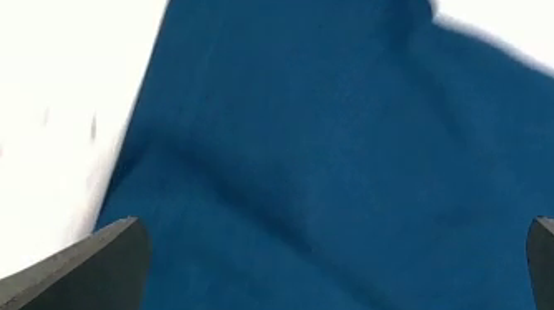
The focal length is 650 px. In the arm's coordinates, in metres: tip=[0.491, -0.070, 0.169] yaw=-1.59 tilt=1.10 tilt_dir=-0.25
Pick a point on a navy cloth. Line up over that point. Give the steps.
Navy cloth: pixel (340, 164)
Where the gripper would land: (200, 252)
Error right in the picture ≈ 0.068 m
Error up in the picture ≈ 0.043 m
Picture right, in the arm's axes = (cos(yaw), sin(yaw)) = (cos(-1.59), sin(-1.59)) = (-0.019, -1.000)
Picture up, in the arm's axes = (-sin(yaw), cos(yaw)) = (1.000, -0.019)
Move = error right · picture right + error up · picture up = 0.068 · (-0.019, -1.000) + 0.043 · (1.000, -0.019) = (0.042, -0.069) m
Goal = tip + move = (0.491, -0.070) + (0.042, -0.069) = (0.533, -0.139) m
Distance to move = √(0.042² + (-0.069)²) = 0.081 m
Lined up before moving (within 0.02 m)? 0.081 ≥ 0.02, so no
